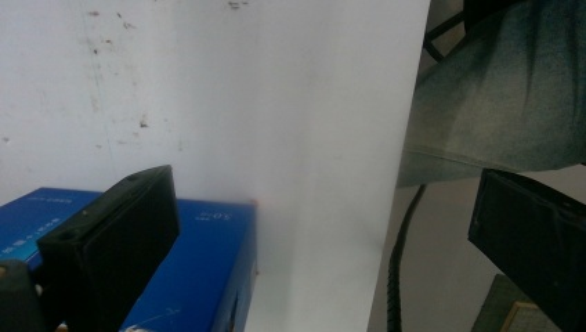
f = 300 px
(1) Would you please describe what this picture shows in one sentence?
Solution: Two black gripper jaws are held over a scuffed white surface with a blue box at the lower left, while a person's denim-clad leg and a dark cord are visible on the right.
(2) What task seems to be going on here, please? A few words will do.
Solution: Possibly moving in to grasp a blue box.
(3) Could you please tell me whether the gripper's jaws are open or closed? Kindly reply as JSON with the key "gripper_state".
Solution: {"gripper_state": "open"}
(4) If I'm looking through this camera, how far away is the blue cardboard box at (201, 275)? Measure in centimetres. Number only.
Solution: 22.4
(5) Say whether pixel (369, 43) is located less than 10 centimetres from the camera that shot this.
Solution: Nope.
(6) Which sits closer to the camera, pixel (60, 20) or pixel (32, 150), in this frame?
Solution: pixel (60, 20)
